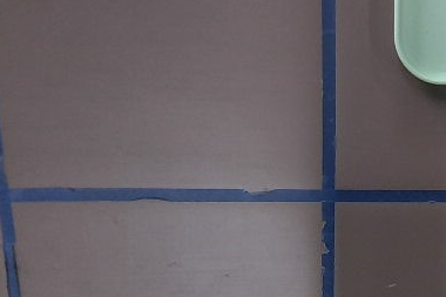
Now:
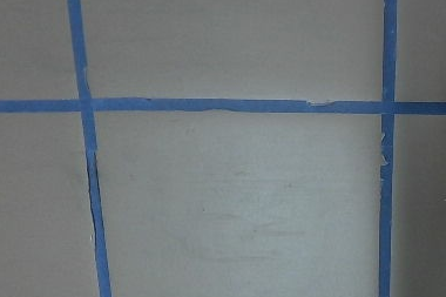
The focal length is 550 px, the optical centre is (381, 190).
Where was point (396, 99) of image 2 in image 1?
[336, 187]
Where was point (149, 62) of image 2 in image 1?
[73, 152]
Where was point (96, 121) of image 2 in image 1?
[14, 213]
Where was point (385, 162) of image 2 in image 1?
[326, 250]
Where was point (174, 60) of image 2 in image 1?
[100, 149]
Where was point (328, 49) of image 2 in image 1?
[265, 138]
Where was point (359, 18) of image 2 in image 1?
[297, 107]
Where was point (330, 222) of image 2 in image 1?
out of view
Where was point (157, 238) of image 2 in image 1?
out of view
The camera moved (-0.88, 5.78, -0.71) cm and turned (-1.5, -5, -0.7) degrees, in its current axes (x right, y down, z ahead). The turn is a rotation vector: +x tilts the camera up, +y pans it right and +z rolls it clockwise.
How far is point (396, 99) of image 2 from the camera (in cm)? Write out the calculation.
Same point in image 1: (336, 187)
Lens distortion: small
Without the rotation = (336, 187) rotated by (1.5, 5, 0.7) degrees = (384, 172)
Disparity in y = 172 - 99 = 73 px
Pixels from centre = 172 - 190 = -18 px
Depth = (focal length * move down - pixels from centre * move ahead) / disparity = (550 * 5.78 - (-18) * (-0.71)) / 73 = (3179 - 12.78) / 73 = 3166.22 / 73 = 43.4 cm
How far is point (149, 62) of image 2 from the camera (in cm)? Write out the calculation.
Same point in image 1: (73, 152)
Lens distortion: small
Without the rotation = (73, 152) rotated by (1.5, 5, 0.7) degrees = (133, 136)
Disparity in y = 136 - 62 = 74 px
Pixels from centre = 136 - 190 = -54 px
Depth = (focal length * move down - pixels from centre * move ahead) / disparity = (550 * 5.78 - (-54) * (-0.71)) / 74 = (3179 - 38.34) / 74 = 3140.66 / 74 = 42.4 cm
